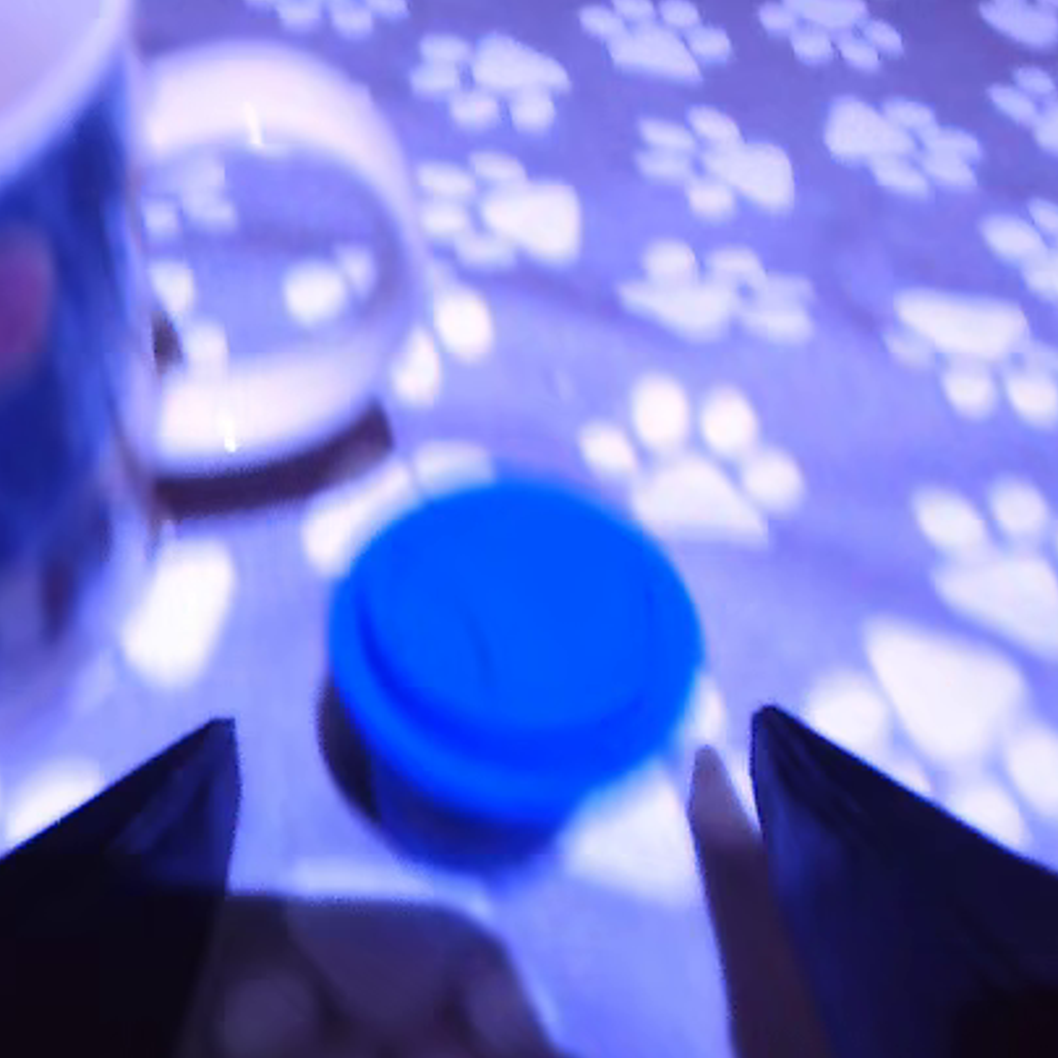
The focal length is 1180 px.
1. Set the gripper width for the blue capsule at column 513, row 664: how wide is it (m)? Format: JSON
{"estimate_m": 0.035}
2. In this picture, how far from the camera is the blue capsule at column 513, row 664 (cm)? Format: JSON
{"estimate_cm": 10.8}
